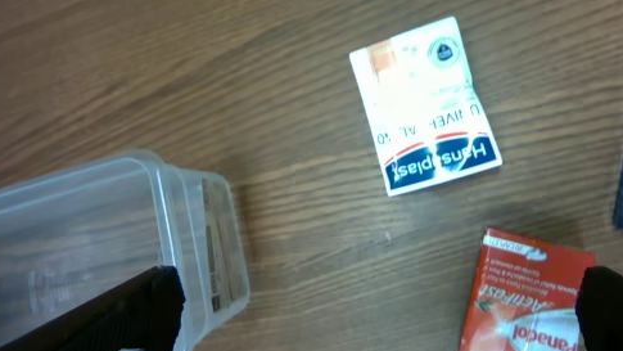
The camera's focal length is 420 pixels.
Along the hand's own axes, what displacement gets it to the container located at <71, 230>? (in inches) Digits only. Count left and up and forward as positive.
[10.8, -6.3, 9.0]
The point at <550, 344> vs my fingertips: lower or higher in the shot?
lower
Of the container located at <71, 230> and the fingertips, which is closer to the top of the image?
the container located at <71, 230>
